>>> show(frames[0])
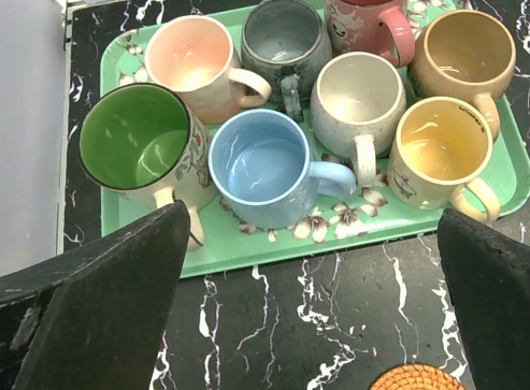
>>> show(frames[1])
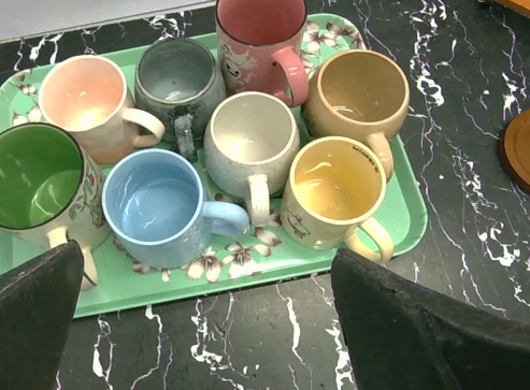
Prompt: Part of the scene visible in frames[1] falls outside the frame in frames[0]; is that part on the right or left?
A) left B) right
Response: B)

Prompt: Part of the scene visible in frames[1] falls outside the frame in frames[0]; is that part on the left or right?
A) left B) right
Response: B)

